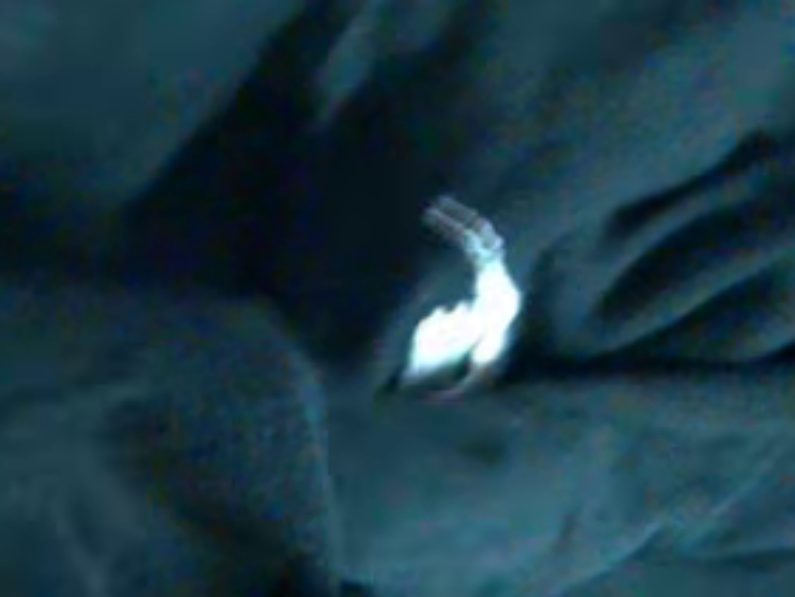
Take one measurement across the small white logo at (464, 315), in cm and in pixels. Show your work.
Actual size ≈ 2.9 cm
Edges: (452, 391), (481, 215)
Apparent size = √((481 − 452)² + (391 − 215)²) = 178 px
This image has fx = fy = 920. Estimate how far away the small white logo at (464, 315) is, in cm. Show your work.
Distance from the camera = focal length × actual size / apparent size = 920 × 2.9 / 178 = 15.0 cm
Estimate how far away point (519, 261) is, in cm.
14.9
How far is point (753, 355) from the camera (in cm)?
16.4
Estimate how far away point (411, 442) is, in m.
0.146
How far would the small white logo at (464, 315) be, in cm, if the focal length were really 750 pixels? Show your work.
Distance from the camera = focal length × actual size / apparent size = 750 × 2.9 / 178 = 12.2 cm
